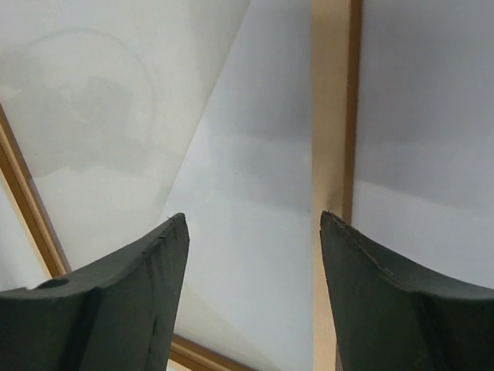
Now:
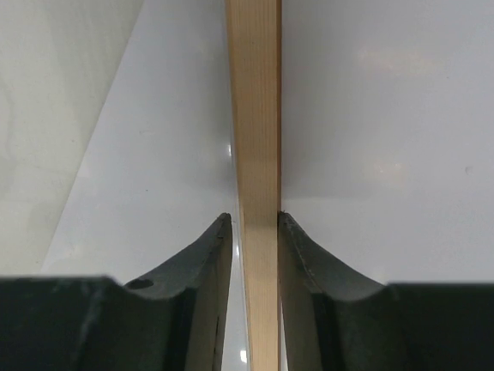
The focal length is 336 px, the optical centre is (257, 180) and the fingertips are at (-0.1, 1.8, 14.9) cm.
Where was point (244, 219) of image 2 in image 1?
[315, 208]
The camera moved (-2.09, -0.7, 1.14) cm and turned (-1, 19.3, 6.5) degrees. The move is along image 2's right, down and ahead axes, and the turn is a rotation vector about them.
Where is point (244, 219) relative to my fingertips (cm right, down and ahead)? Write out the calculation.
Same point in image 1: (315, 208)
Lens distortion: small
Corrected for the turn = (315, 208) rotated by (1, -19.3, -6.5) degrees = (203, 202)
Parallax in x = 203 - 244 = -41 px
Pixels from centre = 203 - 257 = -54 px
Depth = (focal length * move right - pixels from centre * move ahead) / parallax = (336 * (-2.09) - (-54) * 1.14) / (-41) = (-702.24 - (-61.56)) / (-41) = -640.68 / (-41) = 15.6 cm
Right of the camera = (x - centre x) * depth / focal length = (244 - 257) * 15.6 / 336 = -0.6 cm
Down from the camera = (y - centre y) * depth / focal length = (219 - 180) * 15.6 / 336 = 1.8 cm
From the fingertips = (right, down, depth) - fingertips = (-0.6, 1.8, 15.6) - (-0.1, 1.8, 14.9) = (-0.5, 0.0, 0.7) cm
If I closed now, would that point be between the fingertips? yes
